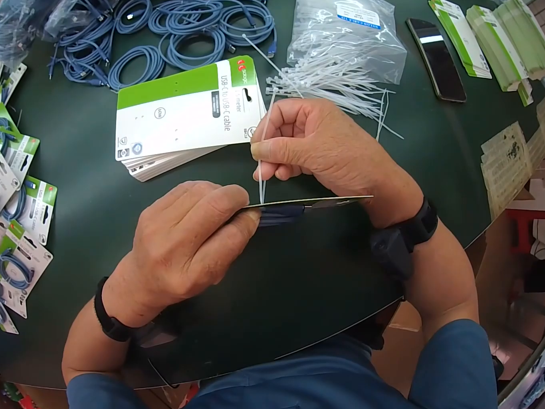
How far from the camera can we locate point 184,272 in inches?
5.63

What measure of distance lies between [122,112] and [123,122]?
0.015 metres

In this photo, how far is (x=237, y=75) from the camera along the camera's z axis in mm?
255

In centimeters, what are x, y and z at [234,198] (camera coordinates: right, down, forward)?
(-2.5, -0.4, 16.3)

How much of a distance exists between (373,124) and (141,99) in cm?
29.6

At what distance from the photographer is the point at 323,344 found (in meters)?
0.348

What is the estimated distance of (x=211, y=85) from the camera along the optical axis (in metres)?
0.255

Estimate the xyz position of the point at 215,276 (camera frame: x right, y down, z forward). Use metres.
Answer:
(-0.037, 0.047, 0.153)

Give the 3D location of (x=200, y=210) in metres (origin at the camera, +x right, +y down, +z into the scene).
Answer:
(-0.046, 0.004, 0.151)

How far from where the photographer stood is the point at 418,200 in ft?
0.679

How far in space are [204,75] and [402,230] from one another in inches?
11.02

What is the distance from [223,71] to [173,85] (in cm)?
6.3

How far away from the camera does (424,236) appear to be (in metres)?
0.214

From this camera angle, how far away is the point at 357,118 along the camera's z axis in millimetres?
290

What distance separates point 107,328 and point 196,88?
287mm

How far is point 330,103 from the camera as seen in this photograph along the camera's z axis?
0.690 ft

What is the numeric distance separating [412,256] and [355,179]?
0.109m

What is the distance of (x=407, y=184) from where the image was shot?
0.200m
